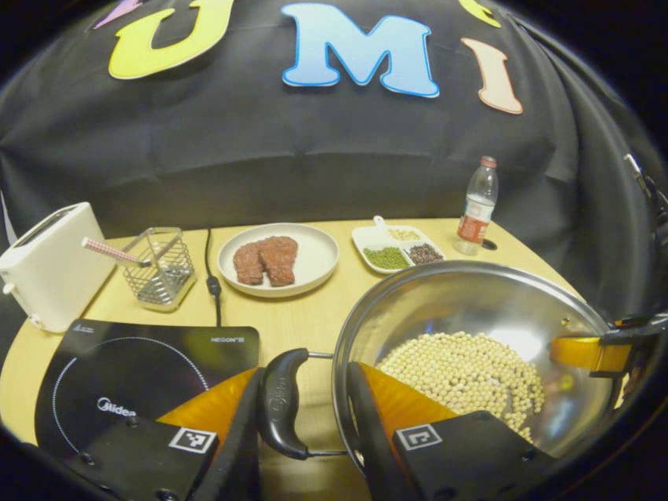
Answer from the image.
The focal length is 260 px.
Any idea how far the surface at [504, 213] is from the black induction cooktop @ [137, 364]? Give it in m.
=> 0.959 metres
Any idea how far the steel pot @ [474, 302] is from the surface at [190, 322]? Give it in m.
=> 0.370 metres
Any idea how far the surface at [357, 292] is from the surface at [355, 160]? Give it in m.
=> 0.334 metres
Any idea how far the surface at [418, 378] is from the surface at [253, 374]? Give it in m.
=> 0.143 metres
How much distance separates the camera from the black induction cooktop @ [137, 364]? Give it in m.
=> 0.172 metres
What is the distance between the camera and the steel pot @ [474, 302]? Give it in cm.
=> 23.3 centimetres
